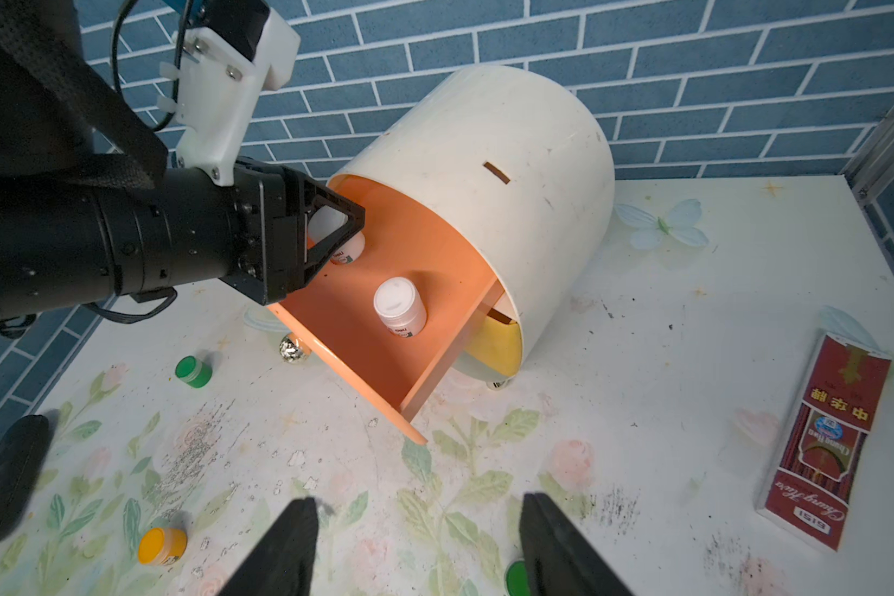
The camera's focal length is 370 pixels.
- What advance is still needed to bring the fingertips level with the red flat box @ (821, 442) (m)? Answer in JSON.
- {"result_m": 0.184}
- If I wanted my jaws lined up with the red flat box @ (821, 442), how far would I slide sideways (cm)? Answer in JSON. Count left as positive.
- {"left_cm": -37.2}
